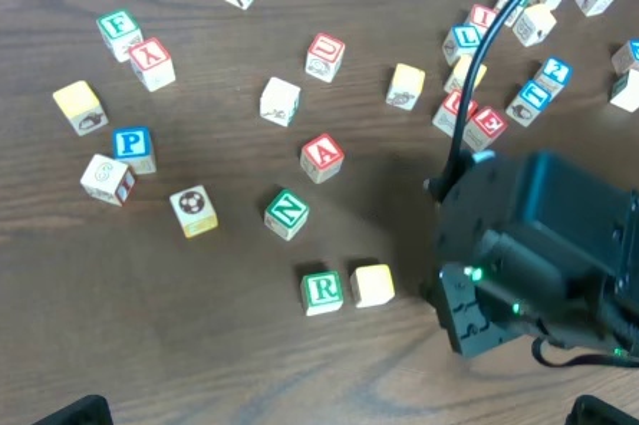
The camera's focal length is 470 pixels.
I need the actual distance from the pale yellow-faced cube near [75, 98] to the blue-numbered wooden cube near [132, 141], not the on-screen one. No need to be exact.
Around 7 centimeters, point to point.

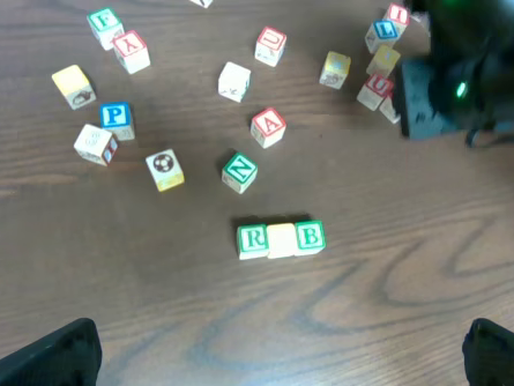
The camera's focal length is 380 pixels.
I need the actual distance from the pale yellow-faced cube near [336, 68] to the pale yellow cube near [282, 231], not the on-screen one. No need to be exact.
Around 23 centimeters, point to point.

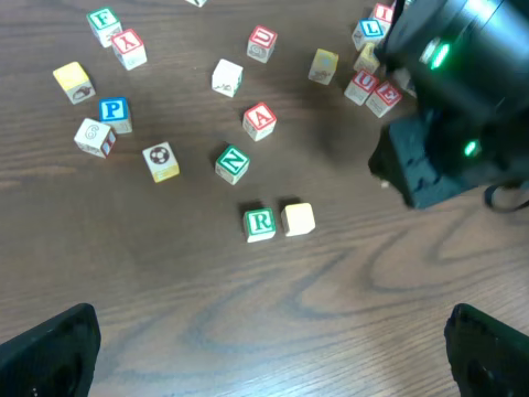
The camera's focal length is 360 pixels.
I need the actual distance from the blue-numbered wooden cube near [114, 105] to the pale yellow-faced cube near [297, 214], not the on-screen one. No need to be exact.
Around 24 centimeters, point to point.

